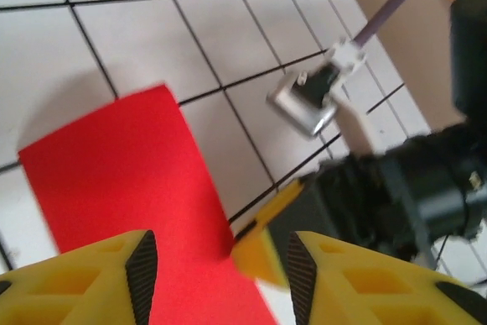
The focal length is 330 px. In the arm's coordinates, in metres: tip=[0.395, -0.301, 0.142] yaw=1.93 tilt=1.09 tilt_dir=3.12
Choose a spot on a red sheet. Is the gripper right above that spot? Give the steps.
Red sheet: pixel (121, 170)
Where the gripper would land: (87, 275)
Gap right in the image ≈ 0.003 m
Gap up in the image ≈ 0.057 m
Image right, in the arm's axes = (cos(yaw), sin(yaw)) = (cos(1.93), sin(1.93)) = (-0.352, 0.936)
Image up, in the arm's axes = (-sin(yaw), cos(yaw)) = (-0.936, -0.352)
Move = gap right × image right + gap up × image up = 0.003 × (-0.352, 0.936) + 0.057 × (-0.936, -0.352) = (-0.054, -0.017) m
New position = tip + move = (0.395, -0.301) + (-0.054, -0.017) = (0.341, -0.318) m
Length of the move = √((-0.054)² + (-0.017)²) = 0.057 m
Lined up (within 0.02 m)? 0.057 ≥ 0.02, so no
